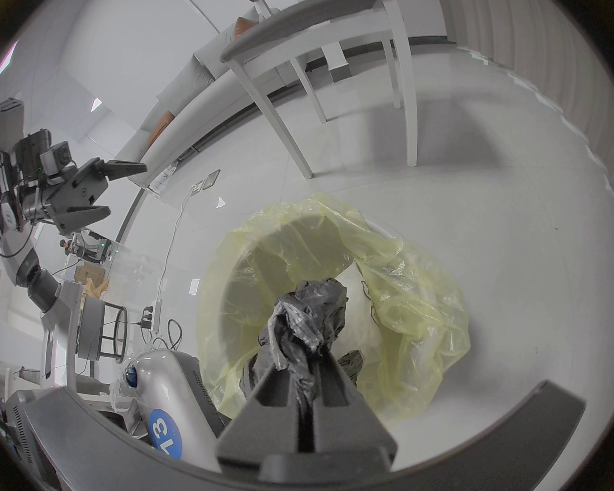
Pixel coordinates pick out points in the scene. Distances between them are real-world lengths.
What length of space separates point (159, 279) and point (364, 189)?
3.638ft

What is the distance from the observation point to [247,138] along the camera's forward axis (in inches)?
40.24

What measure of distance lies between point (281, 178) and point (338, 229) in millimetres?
549

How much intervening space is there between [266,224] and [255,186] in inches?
22.68

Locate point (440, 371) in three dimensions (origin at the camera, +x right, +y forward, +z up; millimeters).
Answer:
(93, 85, -85)

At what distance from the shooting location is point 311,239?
7.78 inches

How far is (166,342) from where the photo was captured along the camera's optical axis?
0.570m

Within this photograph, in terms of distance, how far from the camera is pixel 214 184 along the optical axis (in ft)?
3.026

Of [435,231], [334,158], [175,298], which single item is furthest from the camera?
[175,298]

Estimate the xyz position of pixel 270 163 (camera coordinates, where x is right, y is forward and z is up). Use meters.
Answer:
(-0.166, 0.741, 0.373)

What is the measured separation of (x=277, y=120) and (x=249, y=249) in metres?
0.385

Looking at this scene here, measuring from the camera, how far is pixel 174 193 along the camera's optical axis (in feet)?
4.247

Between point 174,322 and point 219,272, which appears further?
point 174,322

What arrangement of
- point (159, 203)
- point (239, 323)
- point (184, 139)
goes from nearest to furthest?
point (239, 323) < point (184, 139) < point (159, 203)

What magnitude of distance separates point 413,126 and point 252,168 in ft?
2.303

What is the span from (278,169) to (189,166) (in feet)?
4.452

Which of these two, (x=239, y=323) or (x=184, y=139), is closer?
(x=239, y=323)

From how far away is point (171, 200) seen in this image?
1244 millimetres

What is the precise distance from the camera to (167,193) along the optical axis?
1.469 metres

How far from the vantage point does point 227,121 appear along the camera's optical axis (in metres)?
1.333

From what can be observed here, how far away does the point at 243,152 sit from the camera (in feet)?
3.064

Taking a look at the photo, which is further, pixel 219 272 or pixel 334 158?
pixel 334 158

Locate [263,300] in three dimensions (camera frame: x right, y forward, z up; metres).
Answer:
(-0.053, 0.205, -0.067)
